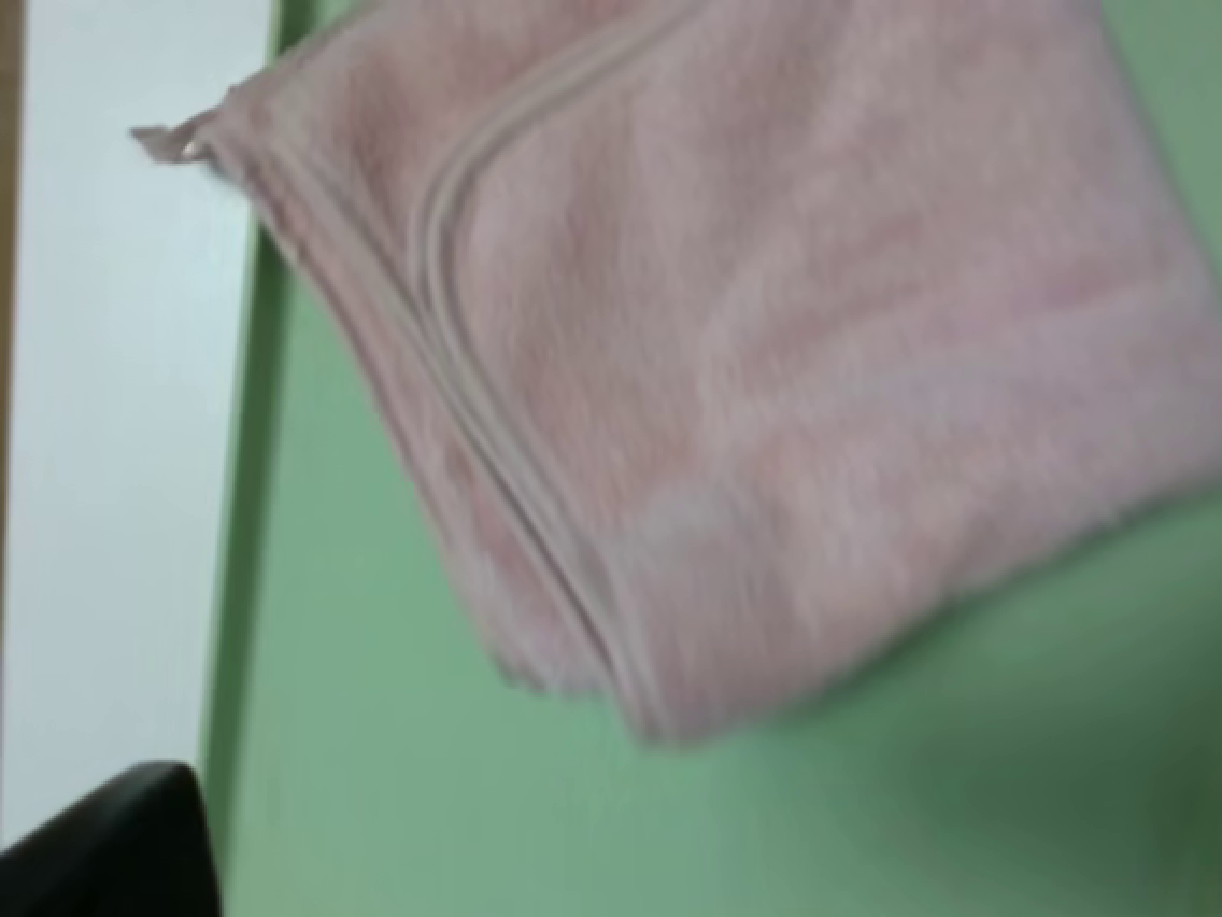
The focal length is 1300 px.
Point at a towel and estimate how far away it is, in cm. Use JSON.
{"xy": [766, 321], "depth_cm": 30.3}
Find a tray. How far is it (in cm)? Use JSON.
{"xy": [986, 840], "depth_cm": 35.0}
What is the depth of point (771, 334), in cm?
30.4
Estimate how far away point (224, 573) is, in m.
0.350
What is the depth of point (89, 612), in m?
0.353
